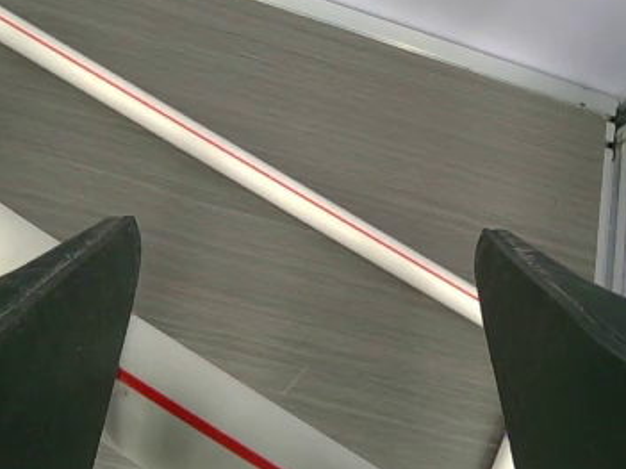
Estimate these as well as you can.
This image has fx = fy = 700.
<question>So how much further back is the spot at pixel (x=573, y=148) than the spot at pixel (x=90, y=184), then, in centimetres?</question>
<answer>10.4 cm.</answer>
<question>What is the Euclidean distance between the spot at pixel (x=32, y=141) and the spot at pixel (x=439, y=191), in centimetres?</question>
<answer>34.0 cm.</answer>
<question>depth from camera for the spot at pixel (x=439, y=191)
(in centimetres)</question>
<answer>61.1 cm.</answer>
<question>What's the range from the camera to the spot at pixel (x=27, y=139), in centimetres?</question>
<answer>54.7 cm.</answer>
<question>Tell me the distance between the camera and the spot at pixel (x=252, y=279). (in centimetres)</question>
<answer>55.6 cm.</answer>
